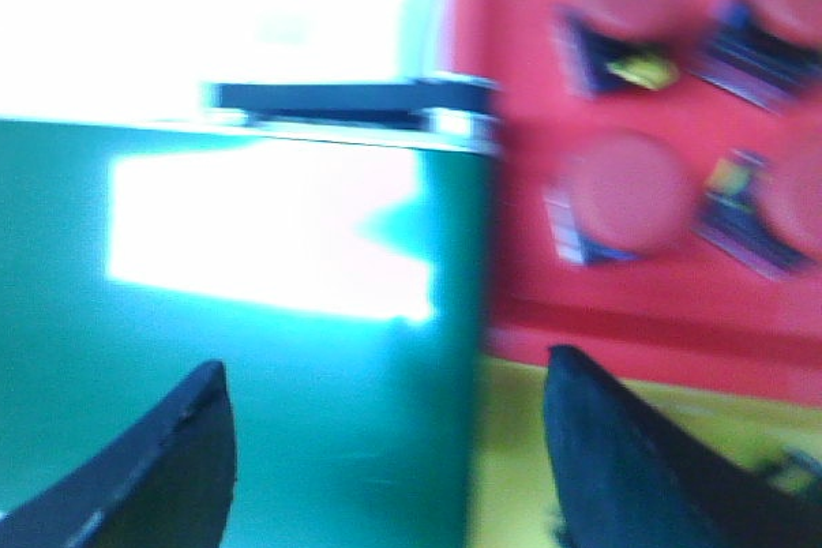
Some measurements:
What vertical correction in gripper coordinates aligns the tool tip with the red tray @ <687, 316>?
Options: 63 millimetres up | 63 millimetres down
63 millimetres down
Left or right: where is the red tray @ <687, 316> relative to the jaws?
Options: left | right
right
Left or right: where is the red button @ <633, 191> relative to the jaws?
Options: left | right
right
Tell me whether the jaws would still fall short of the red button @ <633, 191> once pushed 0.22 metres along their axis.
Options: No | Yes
No
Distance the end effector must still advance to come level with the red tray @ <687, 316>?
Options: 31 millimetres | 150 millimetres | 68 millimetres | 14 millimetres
150 millimetres
